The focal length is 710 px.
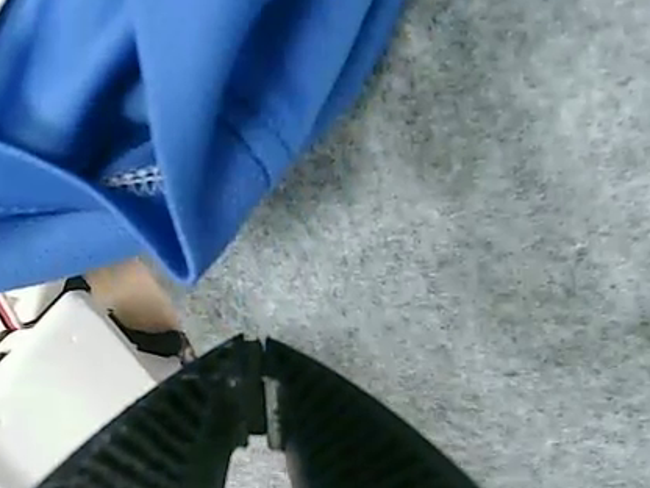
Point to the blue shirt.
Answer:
[91, 47]

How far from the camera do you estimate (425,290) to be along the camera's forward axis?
0.166 meters

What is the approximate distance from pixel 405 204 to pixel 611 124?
44mm

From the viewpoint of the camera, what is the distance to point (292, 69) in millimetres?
126

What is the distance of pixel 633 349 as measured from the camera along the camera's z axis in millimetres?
159

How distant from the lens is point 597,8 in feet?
0.398

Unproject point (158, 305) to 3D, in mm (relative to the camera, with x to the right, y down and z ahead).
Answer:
(-47, 17, 199)

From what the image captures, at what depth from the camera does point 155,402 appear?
111 mm

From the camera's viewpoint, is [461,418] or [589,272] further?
[461,418]

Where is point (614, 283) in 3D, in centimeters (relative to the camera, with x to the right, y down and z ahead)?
(6.0, 0.8, 15.1)

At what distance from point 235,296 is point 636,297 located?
96 millimetres

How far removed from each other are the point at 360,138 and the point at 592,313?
0.208ft

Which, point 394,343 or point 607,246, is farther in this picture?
point 394,343

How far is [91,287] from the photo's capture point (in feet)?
0.671

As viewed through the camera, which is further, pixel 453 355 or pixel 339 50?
pixel 453 355

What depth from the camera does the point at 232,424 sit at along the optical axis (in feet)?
0.391

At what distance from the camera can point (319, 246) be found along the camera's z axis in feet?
0.553

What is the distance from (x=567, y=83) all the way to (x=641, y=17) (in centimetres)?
1.5
